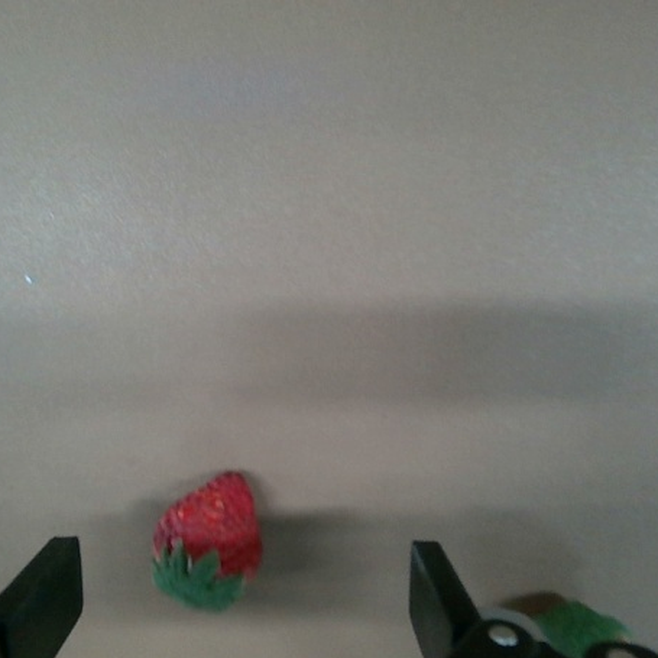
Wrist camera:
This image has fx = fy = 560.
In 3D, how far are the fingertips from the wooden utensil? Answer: I don't see the wooden utensil anywhere in the frame.
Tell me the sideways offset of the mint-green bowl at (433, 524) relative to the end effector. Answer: I don't see any mint-green bowl in this image.
